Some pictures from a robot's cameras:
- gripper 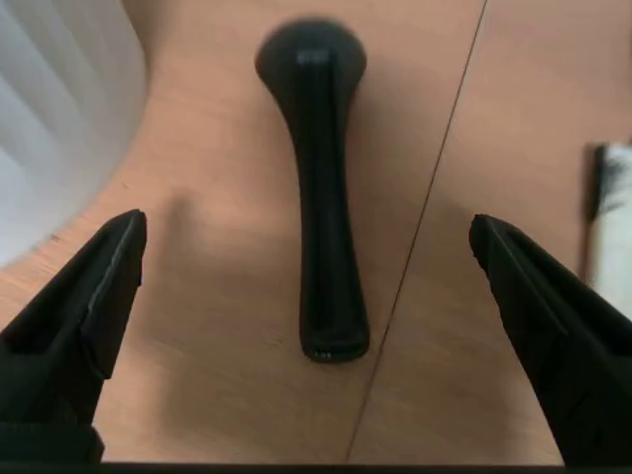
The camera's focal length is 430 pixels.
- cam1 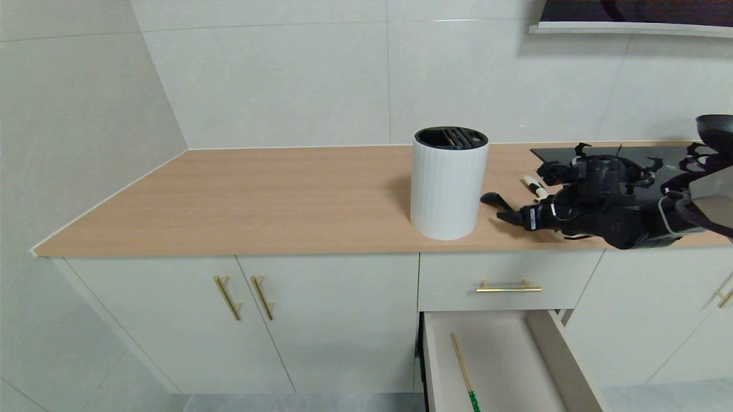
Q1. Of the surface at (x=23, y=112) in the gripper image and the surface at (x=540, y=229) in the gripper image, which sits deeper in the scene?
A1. the surface at (x=540, y=229) in the gripper image

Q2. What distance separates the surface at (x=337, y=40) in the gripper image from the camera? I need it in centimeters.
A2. 17.2 cm

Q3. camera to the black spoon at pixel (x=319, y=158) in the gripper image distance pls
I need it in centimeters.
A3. 15.4 cm

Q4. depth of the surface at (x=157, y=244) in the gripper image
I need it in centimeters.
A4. 15.3 cm

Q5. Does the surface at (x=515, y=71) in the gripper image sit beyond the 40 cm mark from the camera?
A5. no

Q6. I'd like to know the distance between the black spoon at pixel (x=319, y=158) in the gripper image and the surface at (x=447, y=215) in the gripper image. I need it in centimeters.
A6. 5.3 cm

